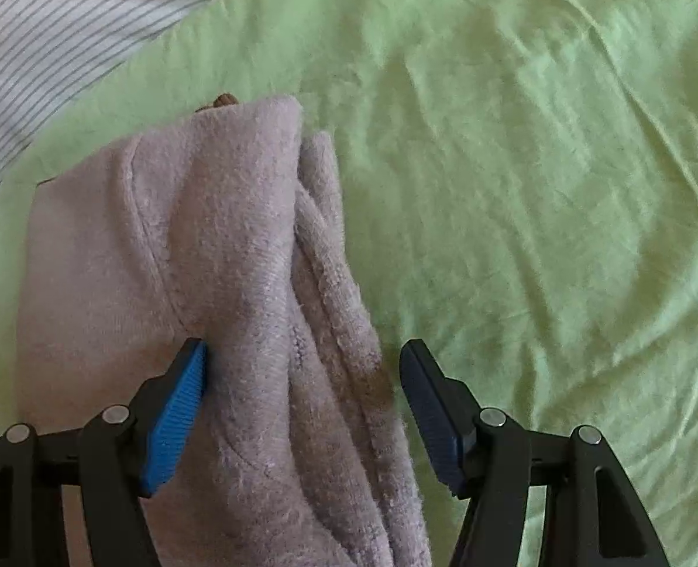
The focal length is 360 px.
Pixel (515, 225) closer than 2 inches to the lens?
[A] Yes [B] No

[B]

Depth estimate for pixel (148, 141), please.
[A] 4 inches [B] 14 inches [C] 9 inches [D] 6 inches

[D]

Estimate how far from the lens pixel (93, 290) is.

5 inches

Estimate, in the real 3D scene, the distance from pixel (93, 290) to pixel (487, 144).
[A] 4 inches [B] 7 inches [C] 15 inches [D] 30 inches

[B]

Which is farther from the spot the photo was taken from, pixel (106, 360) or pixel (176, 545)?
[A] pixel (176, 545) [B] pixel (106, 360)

[B]

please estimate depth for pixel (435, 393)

3 inches

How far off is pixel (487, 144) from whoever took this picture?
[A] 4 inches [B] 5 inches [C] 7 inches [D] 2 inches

[B]

